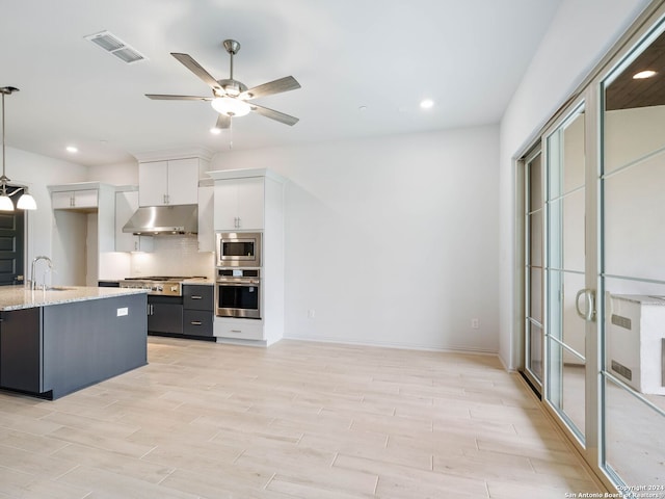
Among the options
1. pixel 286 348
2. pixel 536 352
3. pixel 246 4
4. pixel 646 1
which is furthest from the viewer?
pixel 286 348

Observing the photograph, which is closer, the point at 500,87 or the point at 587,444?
the point at 587,444

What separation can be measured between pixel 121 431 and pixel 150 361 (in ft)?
5.69

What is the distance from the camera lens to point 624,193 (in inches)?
67.6

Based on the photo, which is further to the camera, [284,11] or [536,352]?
[536,352]

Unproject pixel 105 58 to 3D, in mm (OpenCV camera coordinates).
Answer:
(-1888, -1585, 2783)

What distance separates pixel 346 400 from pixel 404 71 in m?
2.96

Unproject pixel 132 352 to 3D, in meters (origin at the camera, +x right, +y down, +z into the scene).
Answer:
(-2.19, 1.13, 3.66)

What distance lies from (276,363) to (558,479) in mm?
2800

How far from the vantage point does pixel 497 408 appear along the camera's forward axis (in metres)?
2.74

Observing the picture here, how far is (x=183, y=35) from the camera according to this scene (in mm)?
2498

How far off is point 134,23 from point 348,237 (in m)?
3.25

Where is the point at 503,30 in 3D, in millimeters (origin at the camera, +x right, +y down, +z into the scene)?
(1256, -1607, 2459)

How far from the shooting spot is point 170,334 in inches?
198

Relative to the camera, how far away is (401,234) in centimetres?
457

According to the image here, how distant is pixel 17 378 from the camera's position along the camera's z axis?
2.92m

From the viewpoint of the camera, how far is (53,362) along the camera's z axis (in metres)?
2.91

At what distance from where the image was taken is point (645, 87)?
1590mm

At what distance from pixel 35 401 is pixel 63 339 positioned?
0.53 m

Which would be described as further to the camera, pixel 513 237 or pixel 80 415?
pixel 513 237

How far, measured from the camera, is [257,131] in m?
4.54

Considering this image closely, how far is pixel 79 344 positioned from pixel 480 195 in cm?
470

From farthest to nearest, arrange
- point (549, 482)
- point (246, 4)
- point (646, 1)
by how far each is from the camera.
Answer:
point (246, 4) > point (549, 482) > point (646, 1)
